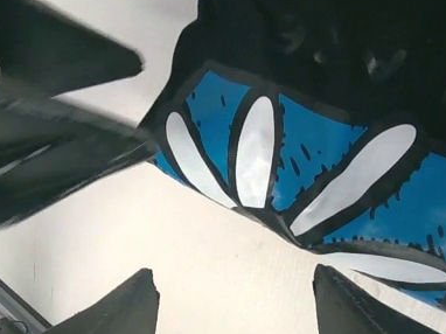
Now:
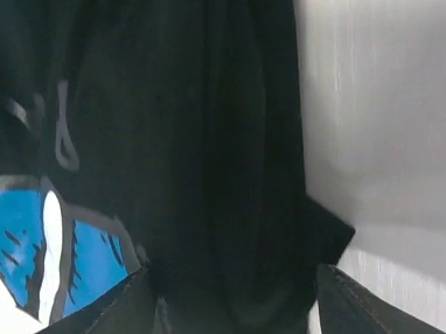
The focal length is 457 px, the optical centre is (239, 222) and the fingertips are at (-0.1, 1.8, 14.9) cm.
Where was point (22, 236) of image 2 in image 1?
[315, 154]
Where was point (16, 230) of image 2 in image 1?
[312, 148]
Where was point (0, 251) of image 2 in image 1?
[289, 157]
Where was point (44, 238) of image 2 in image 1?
[346, 164]
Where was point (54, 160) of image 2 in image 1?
[435, 102]
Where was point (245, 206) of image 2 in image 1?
out of view
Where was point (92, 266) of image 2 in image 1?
[426, 193]
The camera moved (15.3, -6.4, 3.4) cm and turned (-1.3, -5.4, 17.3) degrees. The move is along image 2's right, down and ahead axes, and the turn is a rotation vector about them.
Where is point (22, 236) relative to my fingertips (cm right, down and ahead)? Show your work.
Same point in image 1: (315, 154)
Lens distortion: small
Corrected for the turn = (315, 154) rotated by (1.3, 5.4, -17.3) degrees = (334, 116)
Shift in x = 334 - 22 = 312 px
Pixels from centre = 334 - 239 = 95 px
Depth = (focal length * move right - pixels from centre * move ahead) / shift = (457 * 15.3 - 95 * 3.4) / 312 = (6992.1 - 323) / 312 = 6669.1 / 312 = 21.4 cm
Right of the camera = (x - centre x) * depth / focal length = (22 - 239) * 21.4 / 457 = -10.2 cm
Down from the camera = (y - centre y) * depth / focal length = (236 - 222) * 21.4 / 457 = 0.7 cm
Offset = (right, down, depth) - fingertips = (-10.2, 0.7, 21.4) - (-0.1, 1.8, 14.9) = (-10.1, -1.1, 6.5) cm
Would closing now pinch that exact spot? no
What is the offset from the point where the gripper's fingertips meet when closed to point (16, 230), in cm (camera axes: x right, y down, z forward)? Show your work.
Same point in image 1: (312, 148)
Lens distortion: small
Corrected for the turn = (312, 148) rotated by (1.3, 5.4, -17.3) degrees = (329, 111)
Shift in x = 329 - 16 = 313 px
Pixels from centre = 329 - 239 = 90 px
Depth = (focal length * move right - pixels from centre * move ahead) / shift = (457 * 15.3 - 90 * 3.4) / 313 = (6992.1 - 306) / 313 = 6686.1 / 313 = 21.4 cm
Right of the camera = (x - centre x) * depth / focal length = (16 - 239) * 21.4 / 457 = -10.4 cm
Down from the camera = (y - centre y) * depth / focal length = (230 - 222) * 21.4 / 457 = 0.4 cm
Offset = (right, down, depth) - fingertips = (-10.4, 0.4, 21.4) - (-0.1, 1.8, 14.9) = (-10.3, -1.4, 6.5) cm
Would closing now pinch that exact spot? no
